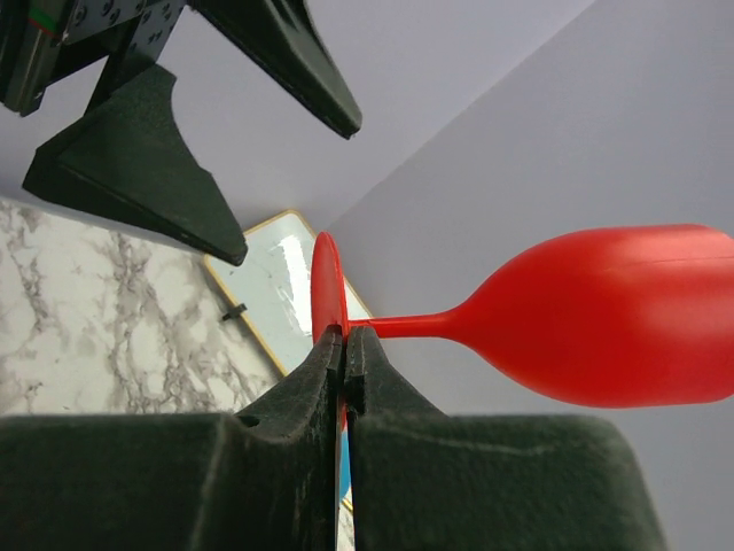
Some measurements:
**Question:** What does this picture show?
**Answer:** It shows a black gripper holding a red stemmed goblet sideways by its base, with a second dark gripper open nearby and a marble-patterned surface in the background.

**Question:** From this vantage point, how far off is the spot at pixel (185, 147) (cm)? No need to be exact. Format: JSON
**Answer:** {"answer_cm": 19}

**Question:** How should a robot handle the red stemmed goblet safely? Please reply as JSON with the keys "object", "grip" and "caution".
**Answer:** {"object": "red stemmed goblet", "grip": "hold it gently but firmly by the stem or the base", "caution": "avoid squeezing hard or knocking the wide cup end against anything"}

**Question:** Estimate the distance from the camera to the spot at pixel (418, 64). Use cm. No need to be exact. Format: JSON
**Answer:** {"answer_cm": 70}

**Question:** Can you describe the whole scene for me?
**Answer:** Black gripper jaws in the foreground are closed around the base of a glossy red goblet, which is tipped on its side with its cup pointing to the right. Another pair of dark jaws reaches in from the upper left. Behind them are a white surface with grey marble-like veins, a pale board with a yellowish frame, and plain light grey surfaces.

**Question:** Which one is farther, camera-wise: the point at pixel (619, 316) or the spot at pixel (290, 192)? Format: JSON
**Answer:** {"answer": "spot at pixel (290, 192)"}

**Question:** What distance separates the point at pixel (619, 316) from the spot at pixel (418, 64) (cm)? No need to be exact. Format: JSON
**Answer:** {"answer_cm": 64}

